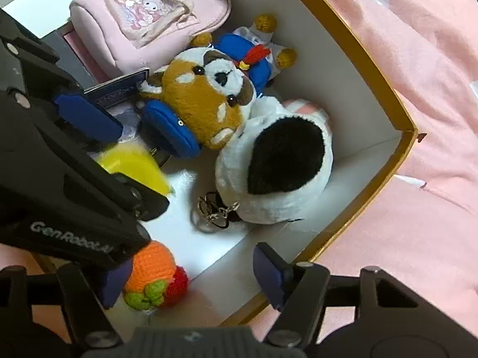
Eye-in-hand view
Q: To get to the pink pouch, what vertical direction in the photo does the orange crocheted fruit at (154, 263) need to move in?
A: up
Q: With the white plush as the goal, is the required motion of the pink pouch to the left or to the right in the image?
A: right
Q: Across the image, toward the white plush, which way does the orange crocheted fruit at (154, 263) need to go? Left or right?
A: right
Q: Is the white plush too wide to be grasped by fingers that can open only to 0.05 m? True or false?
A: true
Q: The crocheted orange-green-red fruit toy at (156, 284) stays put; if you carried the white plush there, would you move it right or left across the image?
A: left
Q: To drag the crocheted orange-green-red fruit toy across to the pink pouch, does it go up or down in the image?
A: up
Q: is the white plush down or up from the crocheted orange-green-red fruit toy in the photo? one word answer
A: up
